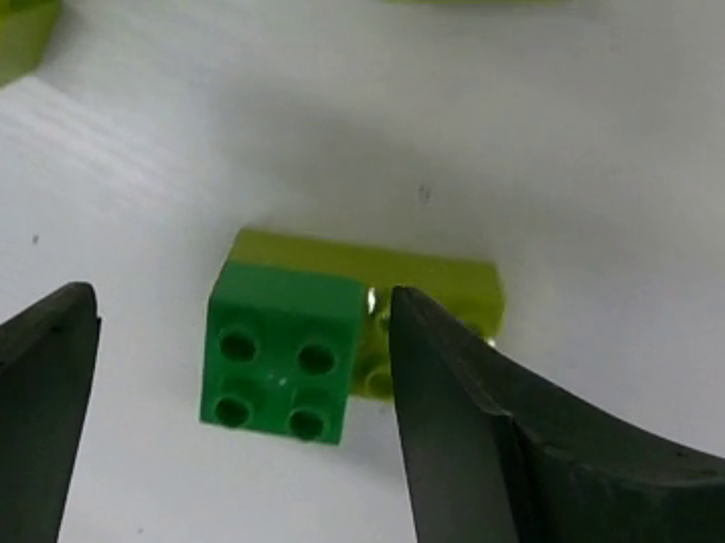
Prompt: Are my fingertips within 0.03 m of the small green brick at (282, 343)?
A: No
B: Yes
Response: B

